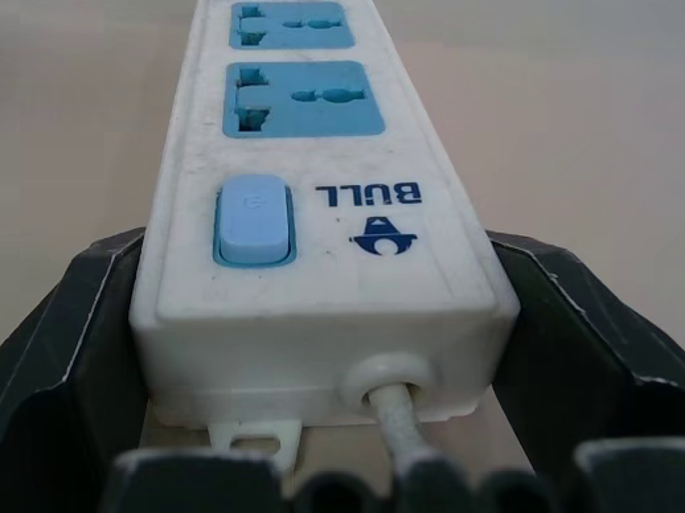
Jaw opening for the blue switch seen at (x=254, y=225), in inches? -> approx. 0.4 inches
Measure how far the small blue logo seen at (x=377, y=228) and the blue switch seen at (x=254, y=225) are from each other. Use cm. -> approx. 1.9 centimeters
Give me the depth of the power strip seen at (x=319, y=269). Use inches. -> approx. 3.0 inches
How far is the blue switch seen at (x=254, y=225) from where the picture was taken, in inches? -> approx. 3.1 inches
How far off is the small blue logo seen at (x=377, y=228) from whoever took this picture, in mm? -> approx. 81 millimeters
